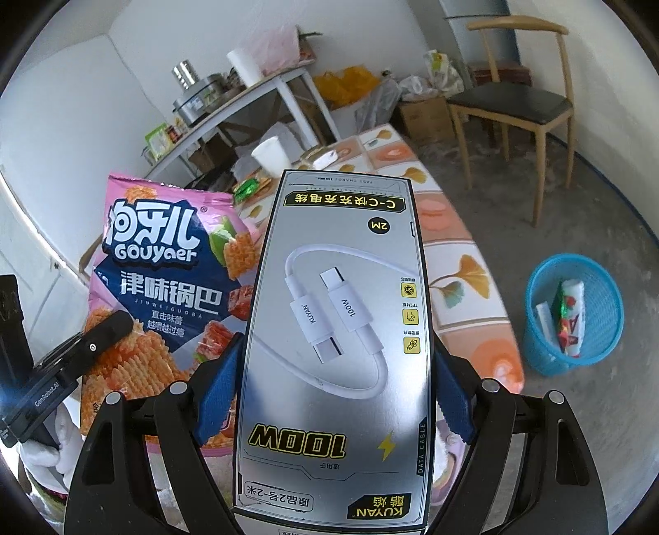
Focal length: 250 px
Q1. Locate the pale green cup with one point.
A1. This photo doesn't show any pale green cup.

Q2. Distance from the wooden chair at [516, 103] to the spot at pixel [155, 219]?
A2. ~91.2 cm.

